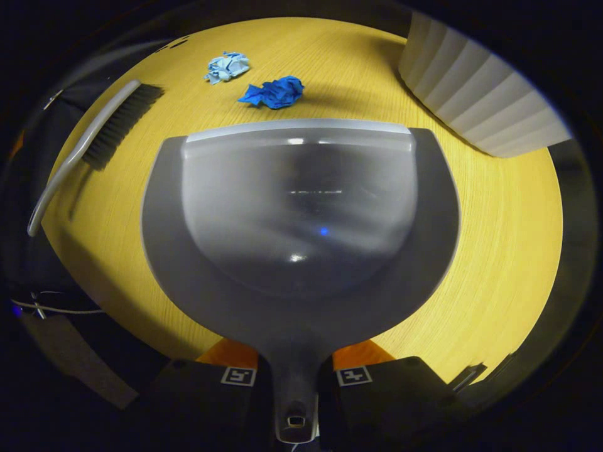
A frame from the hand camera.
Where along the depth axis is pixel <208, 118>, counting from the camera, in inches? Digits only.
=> 6.3
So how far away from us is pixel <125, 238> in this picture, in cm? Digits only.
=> 15.0
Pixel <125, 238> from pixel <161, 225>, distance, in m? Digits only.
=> 0.091
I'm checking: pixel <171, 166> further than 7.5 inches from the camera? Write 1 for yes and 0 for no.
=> 0
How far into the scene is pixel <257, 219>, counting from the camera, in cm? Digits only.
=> 14.4
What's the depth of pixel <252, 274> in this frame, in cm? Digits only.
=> 14.1
